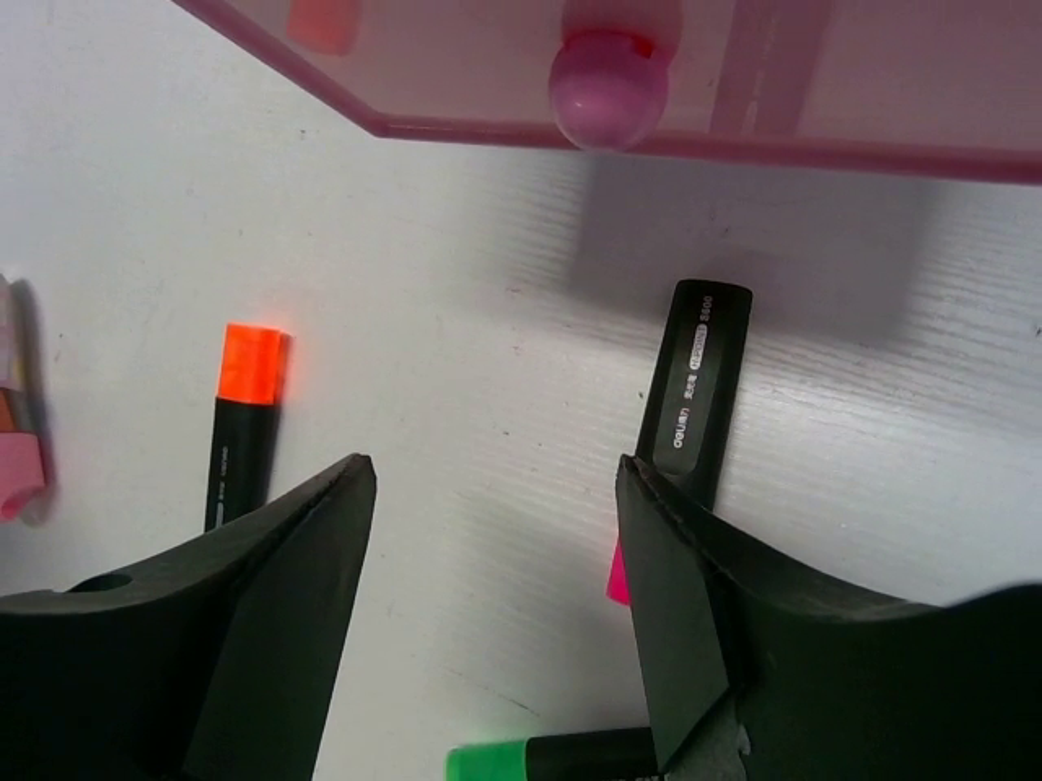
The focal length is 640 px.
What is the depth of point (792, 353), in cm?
19.7
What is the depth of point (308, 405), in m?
0.270
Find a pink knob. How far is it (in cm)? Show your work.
Pixel: (609, 80)
Edges: (551, 91), (666, 91)
Size in pixels = 666 - 551 = 115 px
Real size ≈ 1.8 cm
Distance = focal length * real size / size in pixels = 640 * 1.8 / 115 = 10.0 cm
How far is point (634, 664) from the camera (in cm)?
21.1
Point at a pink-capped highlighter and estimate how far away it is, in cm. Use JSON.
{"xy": [23, 480], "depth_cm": 32.0}
